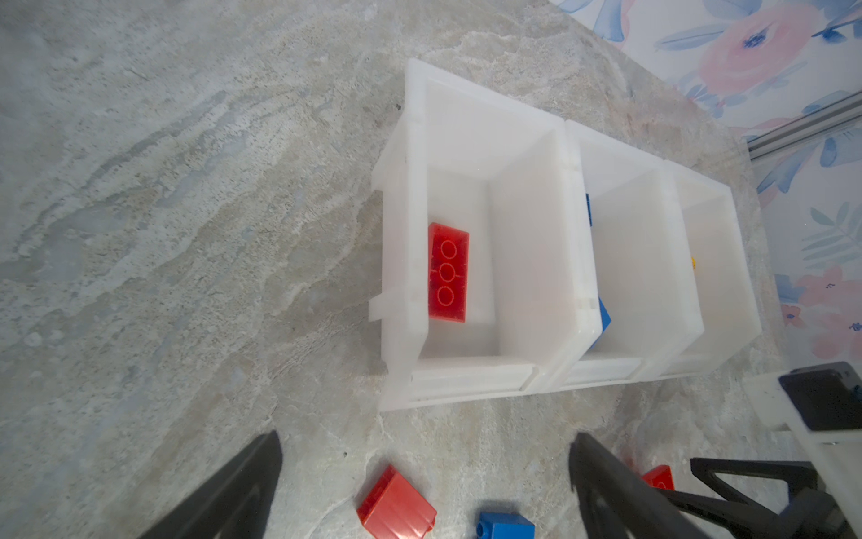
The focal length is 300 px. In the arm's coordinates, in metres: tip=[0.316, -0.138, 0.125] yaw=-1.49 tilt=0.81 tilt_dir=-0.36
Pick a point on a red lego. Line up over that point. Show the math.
Red lego: at (447, 240)
Going straight down, the gripper lands at: (348, 402)
Gap right in the image ≈ 0.061 m
Gap up in the image ≈ 0.104 m
Image right, in the arm's axes = (cos(yaw), sin(yaw)) = (cos(-1.49), sin(-1.49)) = (0.081, -0.997)
Image up, in the arm's axes = (-sin(yaw), cos(yaw)) = (0.997, 0.081)
Move = gap right × image right + gap up × image up = 0.061 × (0.081, -0.997) + 0.104 × (0.997, 0.081) = (0.109, -0.052) m
Goal = tip + move = (0.316, -0.138) + (0.109, -0.052) = (0.425, -0.190) m
Length of the move = √(0.109² + (-0.052)²) = 0.121 m
Lined up to begin with (within 0.02 m)? 0.121 ≥ 0.02, so no
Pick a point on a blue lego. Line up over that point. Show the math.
Blue lego: at (504, 521)
Going straight down, the gripper lands at: (348, 402)
Gap right in the image ≈ 0.111 m
Gap up in the image ≈ -0.078 m
Image right, in the arm's axes = (cos(yaw), sin(yaw)) = (cos(-1.49), sin(-1.49)) = (0.081, -0.997)
Image up, in the arm's axes = (-sin(yaw), cos(yaw)) = (0.997, 0.081)
Move = gap right × image right + gap up × image up = 0.111 × (0.081, -0.997) + (-0.078) × (0.997, 0.081) = (-0.069, -0.117) m
Goal = tip + move = (0.316, -0.138) + (-0.069, -0.117) = (0.247, -0.255) m
Length of the move = √((-0.069)² + (-0.117)²) = 0.136 m
Lined up to begin with (within 0.02 m)? 0.136 ≥ 0.02, so no
